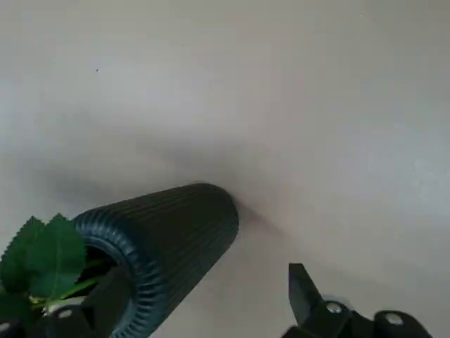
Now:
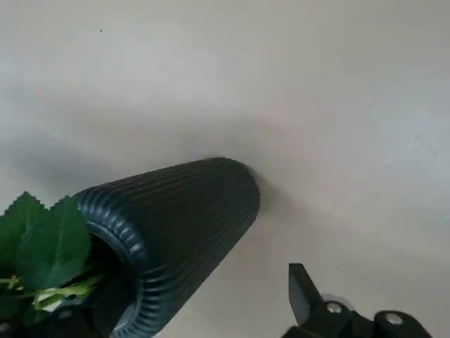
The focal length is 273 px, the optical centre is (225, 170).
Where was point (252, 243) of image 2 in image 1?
[230, 267]
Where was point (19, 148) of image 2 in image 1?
[13, 174]
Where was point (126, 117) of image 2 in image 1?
[118, 149]
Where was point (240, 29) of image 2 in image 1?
[222, 78]
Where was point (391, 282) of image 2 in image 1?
[354, 303]
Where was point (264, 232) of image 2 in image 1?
[241, 257]
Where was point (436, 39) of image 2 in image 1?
[382, 95]
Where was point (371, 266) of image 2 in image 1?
[336, 289]
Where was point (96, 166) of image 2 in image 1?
[88, 192]
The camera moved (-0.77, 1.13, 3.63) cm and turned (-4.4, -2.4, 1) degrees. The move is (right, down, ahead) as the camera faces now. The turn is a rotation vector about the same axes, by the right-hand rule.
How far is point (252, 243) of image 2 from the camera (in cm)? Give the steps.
Same point in image 1: (230, 267)
Lens distortion: small
Corrected for the turn = (230, 267) rotated by (4.4, 2.4, -1) degrees = (243, 244)
Disparity in x = 243 − 252 = -9 px, too small to triangulate
Estimated depth ≈ 32.2 cm
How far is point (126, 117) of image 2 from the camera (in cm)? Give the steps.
Same point in image 1: (118, 149)
Lens distortion: small
Corrected for the turn = (118, 149) rotated by (4.4, 2.4, -1) degrees = (130, 130)
Disparity in y = 130 − 117 = 13 px
Pixels from centre = 130 − 170 = -40 px
Depth = (focal length × move down − pixels from centre × move ahead) / disparity = (273 × 1.13 − (-40) × 3.63) / 13 = (308.49 − (-145.2)) / 13 = 453.69 / 13 = 34.9 cm
